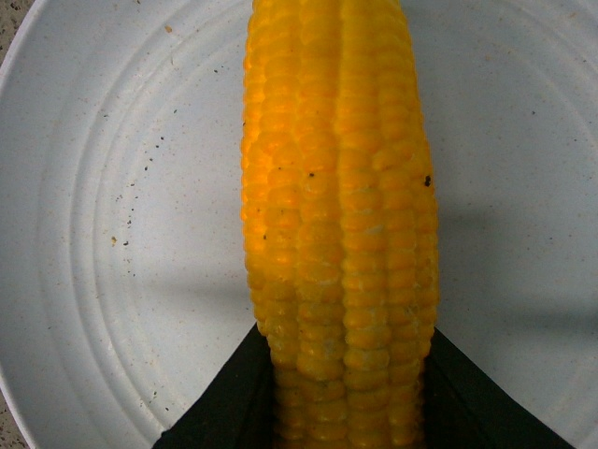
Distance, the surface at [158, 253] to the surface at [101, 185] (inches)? Approximately 1.1 inches
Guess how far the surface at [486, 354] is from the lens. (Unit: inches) Approximately 4.4 inches
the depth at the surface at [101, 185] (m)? Approximately 0.121 metres
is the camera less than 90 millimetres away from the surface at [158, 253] Nope
